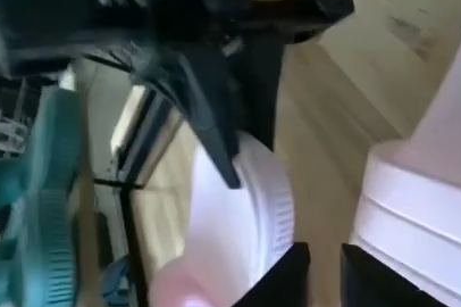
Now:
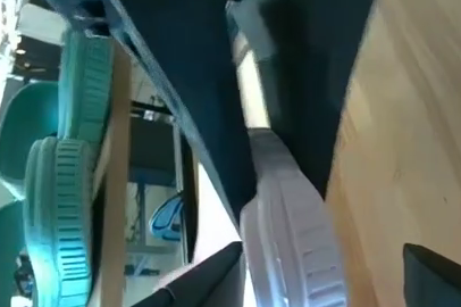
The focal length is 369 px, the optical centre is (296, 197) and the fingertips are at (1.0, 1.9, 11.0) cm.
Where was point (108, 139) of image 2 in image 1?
[76, 193]
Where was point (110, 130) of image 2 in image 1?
[76, 188]
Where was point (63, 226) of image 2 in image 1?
[54, 259]
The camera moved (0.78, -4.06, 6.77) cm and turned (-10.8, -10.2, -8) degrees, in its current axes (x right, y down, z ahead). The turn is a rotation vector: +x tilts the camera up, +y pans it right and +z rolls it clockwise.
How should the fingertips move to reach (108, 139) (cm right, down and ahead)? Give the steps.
In image 1: (76, 193)
Lens distortion: small
Corrected for the turn = (76, 193) rotated by (10.8, 10.2, 8) degrees = (160, 101)
Shift in x = 160 - 108 = 52 px
Pixels from centre = 160 - 296 = -136 px
Depth = (focal length * move right - pixels from centre * move ahead) / shift = (369 * 0.78 - (-136) * 6.77) / 52 = (287.82 - (-920.72)) / 52 = 1208.54 / 52 = 23.2 cm
Right of the camera = (x - centre x) * depth / focal length = (108 - 296) * 23.2 / 369 = -11.8 cm
Down from the camera = (y - centre y) * depth / focal length = (139 - 197) * 23.2 / 369 = -3.6 cm
From the fingertips = (right, down, depth) - fingertips = (-11.8, -3.6, 23.2) - (1.0, 1.9, 11.0) = (-12.8, -5.5, 12.2) cm
If I closed now, would that point be between the fingertips? no
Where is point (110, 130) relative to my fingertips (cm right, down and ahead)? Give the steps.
In image 1: (76, 188)
Lens distortion: small
Corrected for the turn = (76, 188) rotated by (10.8, 10.2, 8) degrees = (160, 96)
Shift in x = 160 - 110 = 50 px
Pixels from centre = 160 - 296 = -136 px
Depth = (focal length * move right - pixels from centre * move ahead) / shift = (369 * 0.78 - (-136) * 6.77) / 50 = (287.82 - (-920.72)) / 50 = 1208.54 / 50 = 24.2 cm
Right of the camera = (x - centre x) * depth / focal length = (110 - 296) * 24.2 / 369 = -12.2 cm
Down from the camera = (y - centre y) * depth / focal length = (130 - 197) * 24.2 / 369 = -4.4 cm
From the fingertips = (right, down, depth) - fingertips = (-12.2, -4.4, 24.2) - (1.0, 1.9, 11.0) = (-13.2, -6.3, 13.2) cm
If I closed now, would that point be between the fingertips? no
